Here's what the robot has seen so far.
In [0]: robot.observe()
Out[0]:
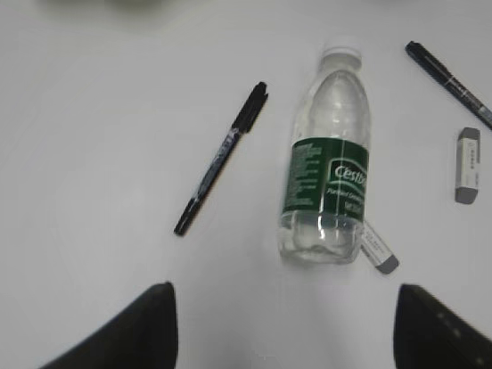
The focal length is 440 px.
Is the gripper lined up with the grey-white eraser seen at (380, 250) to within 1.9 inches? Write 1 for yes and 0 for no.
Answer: 0
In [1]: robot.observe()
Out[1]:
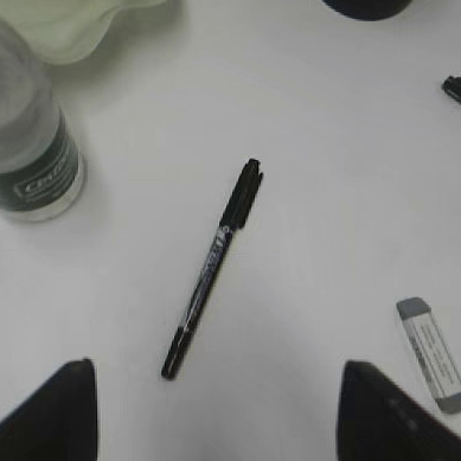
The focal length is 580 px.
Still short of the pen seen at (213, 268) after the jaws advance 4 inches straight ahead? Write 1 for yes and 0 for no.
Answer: 1
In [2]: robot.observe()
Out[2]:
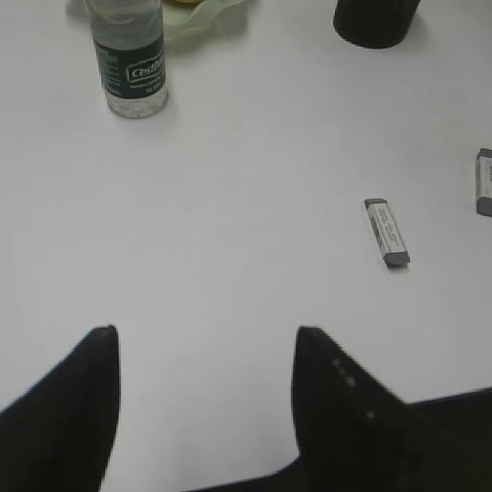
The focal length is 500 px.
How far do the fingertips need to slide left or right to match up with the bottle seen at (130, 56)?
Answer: The left-right offset of the bottle seen at (130, 56) with respect to the end effector is 2.2 inches left.
